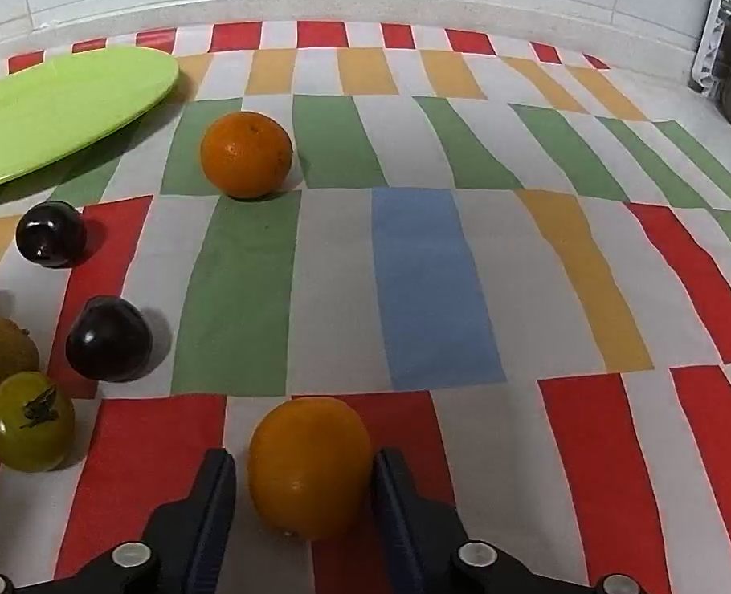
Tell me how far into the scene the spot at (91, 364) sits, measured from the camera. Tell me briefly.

Measured from the camera, the spot at (91, 364) is 5.2 in away.

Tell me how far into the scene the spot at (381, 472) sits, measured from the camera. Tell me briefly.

Measured from the camera, the spot at (381, 472) is 4.2 in away.

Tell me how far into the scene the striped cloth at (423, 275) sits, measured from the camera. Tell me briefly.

Measured from the camera, the striped cloth at (423, 275) is 7.3 in away.

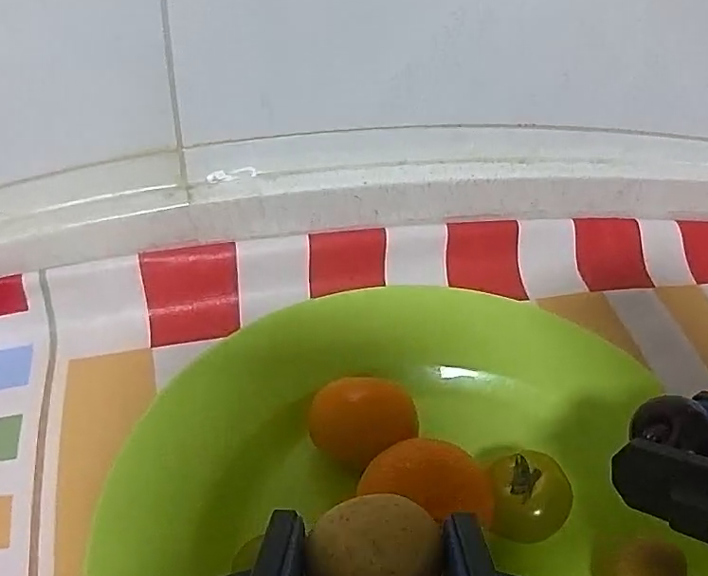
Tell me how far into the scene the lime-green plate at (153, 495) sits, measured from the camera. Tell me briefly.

Measured from the camera, the lime-green plate at (153, 495) is 6.4 in away.

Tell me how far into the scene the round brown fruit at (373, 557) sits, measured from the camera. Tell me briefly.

Measured from the camera, the round brown fruit at (373, 557) is 3.9 in away.

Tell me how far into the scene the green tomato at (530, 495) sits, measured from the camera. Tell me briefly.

Measured from the camera, the green tomato at (530, 495) is 6.2 in away.

